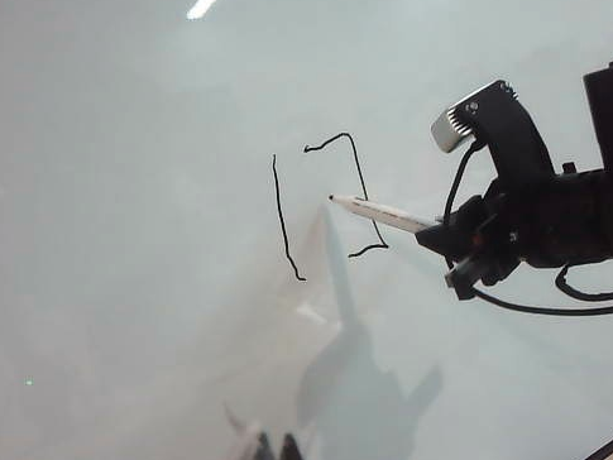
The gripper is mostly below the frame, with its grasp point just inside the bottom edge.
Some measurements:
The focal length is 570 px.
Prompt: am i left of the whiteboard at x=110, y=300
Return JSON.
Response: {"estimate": false}

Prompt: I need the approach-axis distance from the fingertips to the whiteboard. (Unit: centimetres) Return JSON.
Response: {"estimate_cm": 30.8}

